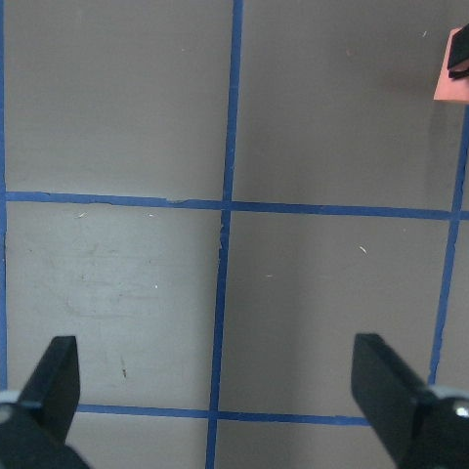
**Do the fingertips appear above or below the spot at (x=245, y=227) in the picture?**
Below.

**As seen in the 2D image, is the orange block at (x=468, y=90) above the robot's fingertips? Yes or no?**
Yes.

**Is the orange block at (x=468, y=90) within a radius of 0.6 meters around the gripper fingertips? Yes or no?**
Yes.

